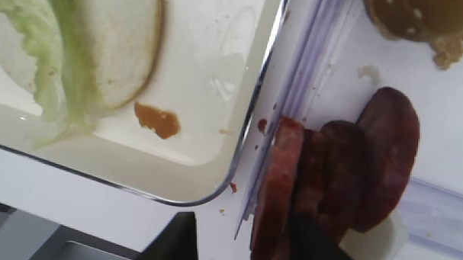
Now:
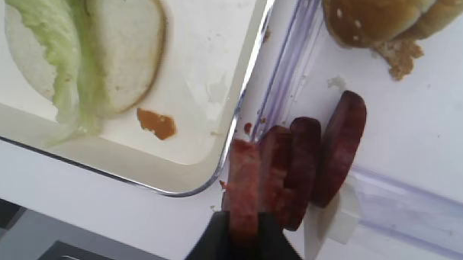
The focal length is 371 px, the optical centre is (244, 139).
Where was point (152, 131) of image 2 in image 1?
[153, 129]
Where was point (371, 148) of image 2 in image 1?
hidden
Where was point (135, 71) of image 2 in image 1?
[130, 62]
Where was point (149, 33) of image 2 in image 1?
[144, 17]
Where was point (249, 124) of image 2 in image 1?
[264, 121]
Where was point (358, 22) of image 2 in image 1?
[418, 12]
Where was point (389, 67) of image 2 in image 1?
[433, 53]
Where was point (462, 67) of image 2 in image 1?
out of view
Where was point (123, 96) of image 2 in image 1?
[118, 91]
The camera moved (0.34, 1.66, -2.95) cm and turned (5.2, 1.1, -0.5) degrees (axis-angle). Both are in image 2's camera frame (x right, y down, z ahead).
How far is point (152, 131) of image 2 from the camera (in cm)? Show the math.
In image 1: (153, 129)
Lens distortion: small
With the camera's turn undone = (153, 129) rotated by (-5.2, -1.1, 0.5) degrees = (145, 162)
Disparity in y = 162 − 131 = 31 px
Pixels from centre = 162 − 139 = 23 px
Depth = (focal length × move down − pixels from centre × move ahead) / disparity = (371 × 1.66 − 23 × (-2.95)) / 31 = (615.86 − (-67.85)) / 31 = 683.71 / 31 = 22.1 cm
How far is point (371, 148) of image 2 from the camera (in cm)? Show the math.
In image 1: hidden, so can't triangulate
Estimated depth ≈ 21.3 cm
